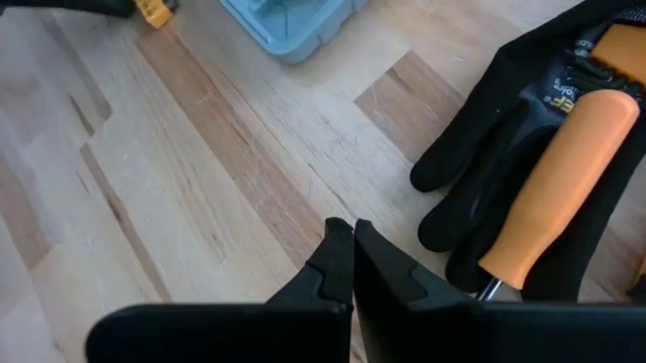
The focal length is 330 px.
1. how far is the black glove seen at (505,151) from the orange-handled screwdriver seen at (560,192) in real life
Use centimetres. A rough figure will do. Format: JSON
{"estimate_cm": 3}
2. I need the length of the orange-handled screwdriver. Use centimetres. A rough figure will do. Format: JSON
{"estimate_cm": 9}
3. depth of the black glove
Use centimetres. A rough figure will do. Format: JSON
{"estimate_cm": 15}
